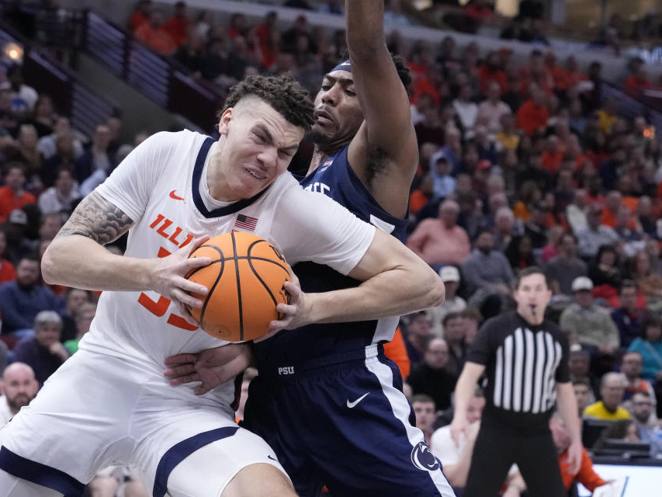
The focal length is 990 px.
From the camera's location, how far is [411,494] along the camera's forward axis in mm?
3570

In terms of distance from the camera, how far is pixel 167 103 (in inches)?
557

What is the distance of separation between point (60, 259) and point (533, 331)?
4555mm

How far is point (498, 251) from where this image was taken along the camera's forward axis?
39.8ft

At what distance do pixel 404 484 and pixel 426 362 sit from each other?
5.71 meters

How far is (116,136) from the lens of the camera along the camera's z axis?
39.6ft

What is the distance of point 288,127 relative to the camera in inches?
137

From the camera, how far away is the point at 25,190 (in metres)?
10.8

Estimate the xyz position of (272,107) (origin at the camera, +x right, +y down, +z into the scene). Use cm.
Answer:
(-20, -50, 348)

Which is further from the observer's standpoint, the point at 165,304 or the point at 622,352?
the point at 622,352

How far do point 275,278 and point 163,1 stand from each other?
13563 mm

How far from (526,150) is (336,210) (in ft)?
41.4

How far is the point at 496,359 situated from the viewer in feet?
23.2

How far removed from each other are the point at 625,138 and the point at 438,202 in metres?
6.27

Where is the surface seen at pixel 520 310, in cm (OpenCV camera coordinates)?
(137, 45, 720)

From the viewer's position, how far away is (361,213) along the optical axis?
3820 millimetres

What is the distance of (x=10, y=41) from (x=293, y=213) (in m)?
11.0

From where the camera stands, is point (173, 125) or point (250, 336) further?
point (173, 125)

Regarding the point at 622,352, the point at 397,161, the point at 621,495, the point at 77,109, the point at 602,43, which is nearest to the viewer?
the point at 397,161

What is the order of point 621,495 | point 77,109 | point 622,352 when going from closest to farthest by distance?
point 621,495 → point 622,352 → point 77,109

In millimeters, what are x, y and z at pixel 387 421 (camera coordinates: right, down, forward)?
(208, 635, 3641)

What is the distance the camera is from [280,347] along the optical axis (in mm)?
3721
